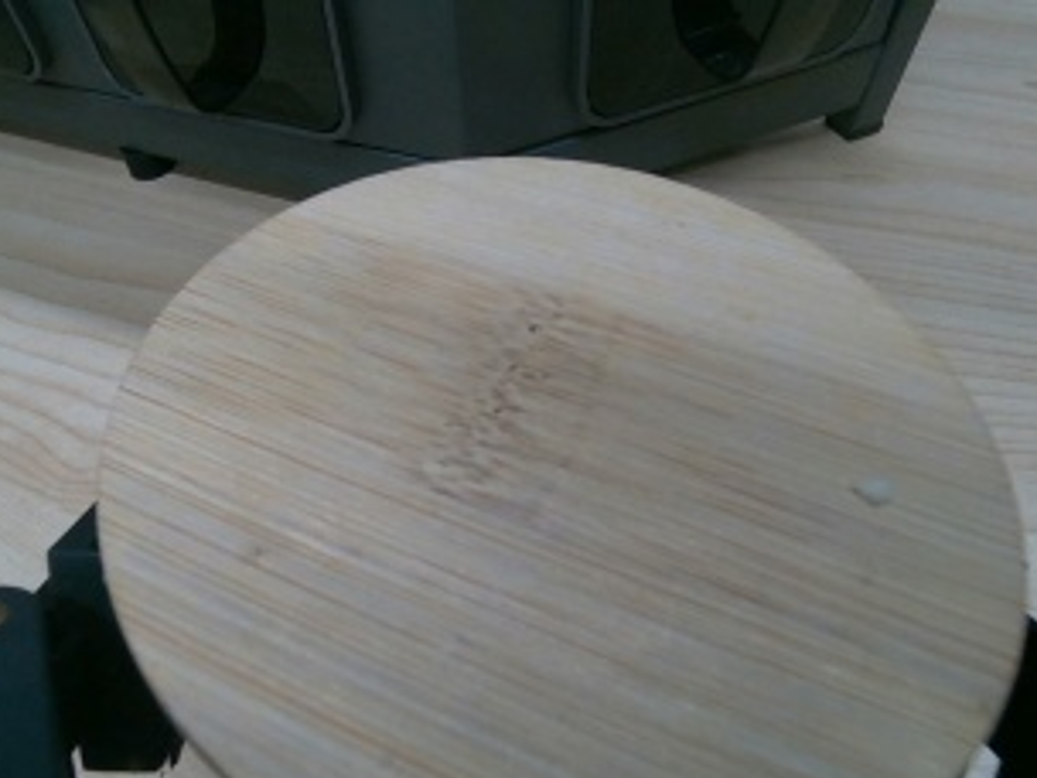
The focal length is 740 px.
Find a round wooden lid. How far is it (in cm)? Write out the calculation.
Pixel: (564, 537)
Edge pixels: (104, 489), (1008, 489)
Span in pixels = 1008 - 104 = 904 px
True span: about 8.8 cm
Depth = focal length * true span / span in pixels = 740 * 8.8 / 904 = 7.2 cm
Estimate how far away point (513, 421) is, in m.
0.076
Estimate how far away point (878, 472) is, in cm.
7.1
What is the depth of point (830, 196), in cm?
21.7
